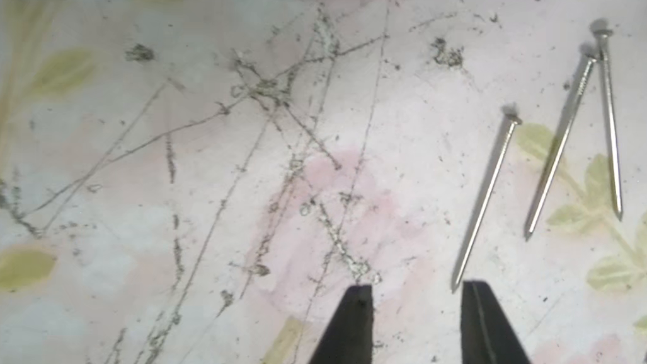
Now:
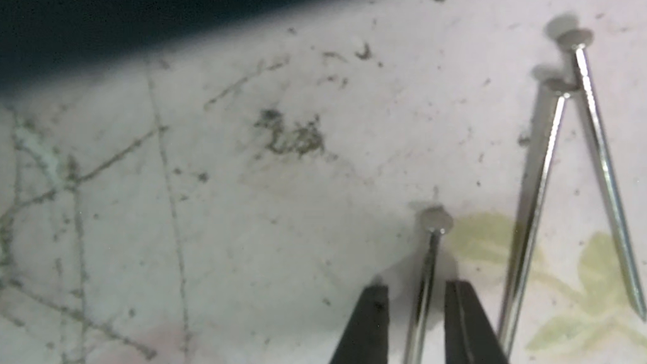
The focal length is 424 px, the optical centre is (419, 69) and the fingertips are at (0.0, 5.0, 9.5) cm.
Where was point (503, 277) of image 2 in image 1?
[541, 169]
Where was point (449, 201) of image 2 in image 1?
[520, 112]
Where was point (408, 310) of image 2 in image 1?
[485, 177]
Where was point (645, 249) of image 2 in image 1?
[626, 172]
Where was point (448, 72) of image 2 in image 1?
[534, 38]
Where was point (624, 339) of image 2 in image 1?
[606, 232]
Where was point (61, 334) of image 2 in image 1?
[297, 141]
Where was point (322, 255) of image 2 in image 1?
[445, 128]
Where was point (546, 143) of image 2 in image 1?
[578, 90]
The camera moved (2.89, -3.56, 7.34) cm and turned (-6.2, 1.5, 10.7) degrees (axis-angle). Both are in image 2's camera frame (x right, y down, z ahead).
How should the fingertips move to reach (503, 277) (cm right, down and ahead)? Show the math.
Match in image 1: (541, 169)
Lens distortion: small
Without the rotation = (541, 169) rotated by (6.2, -1.5, -10.7) degrees = (539, 99)
Parallax in y = 99 - 277 = -178 px
Pixels from centre = 99 - 69 = 30 px
Depth = (focal length * move down - pixels from centre * move ahead) / parallax = (424 * (-3.56) - 30 * 7.34) / (-178) = (-1509.44 - 220.2) / (-178) = -1729.64 / (-178) = 9.7 cm
Right of the camera: about 1.9 cm
Down from the camera: about 4.5 cm
From the fingertips = (right, down, depth) - fingertips = (1.9, 4.5, 9.7) - (0.0, 5.0, 9.5) = (1.9, -0.5, 0.2) cm
Between the fingers? yes
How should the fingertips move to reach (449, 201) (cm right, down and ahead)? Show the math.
Match in image 1: (520, 112)
Lens distortion: small
Without the rotation = (520, 112) rotated by (6.2, -1.5, -10.7) degrees = (510, 48)
Parallax in y = 48 - 201 = -153 px
Pixels from centre = 48 - 69 = -21 px
Depth = (focal length * move down - pixels from centre * move ahead) / parallax = (424 * (-3.56) - (-21) * 7.34) / (-153) = (-1509.44 - (-154.14)) / (-153) = -1355.3 / (-153) = 8.9 cm
Right of the camera: about 0.6 cm
Down from the camera: about 2.6 cm
From the fingertips = (right, down, depth) - fingertips = (0.6, 2.6, 8.9) - (0.0, 5.0, 9.5) = (0.6, -2.4, -0.6) cm
Between the fingers? no
